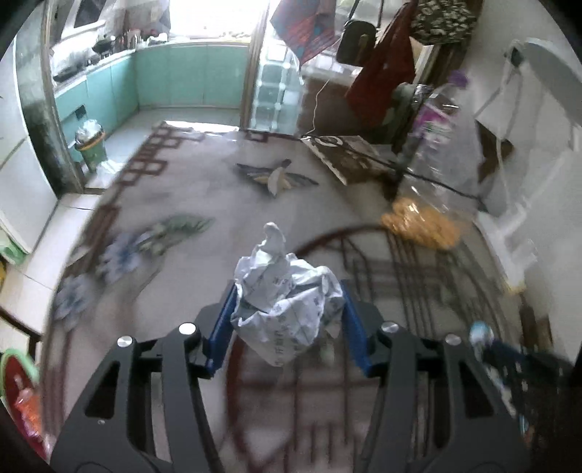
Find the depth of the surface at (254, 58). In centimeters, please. 65.6 centimeters
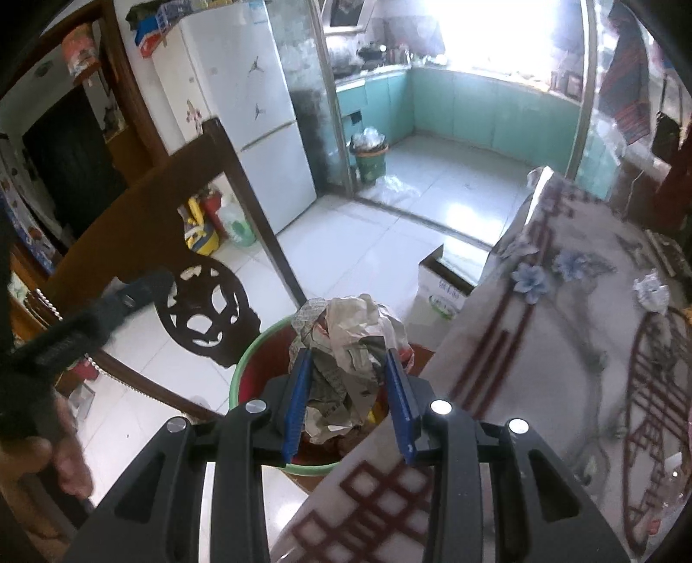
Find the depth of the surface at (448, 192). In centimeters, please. 166.4 centimeters
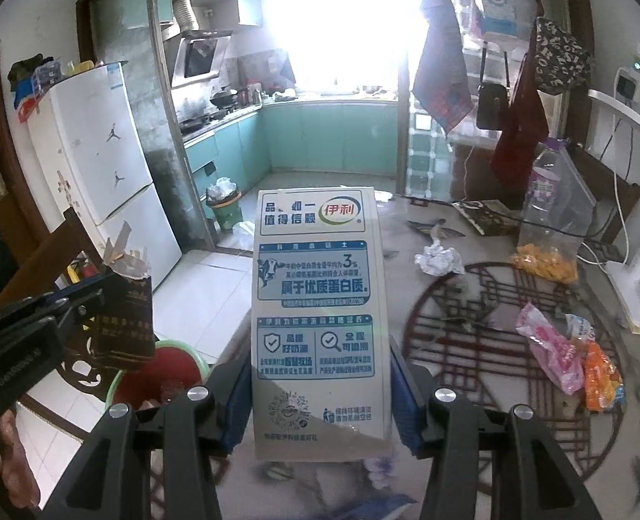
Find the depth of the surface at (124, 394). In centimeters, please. 41.8 centimeters
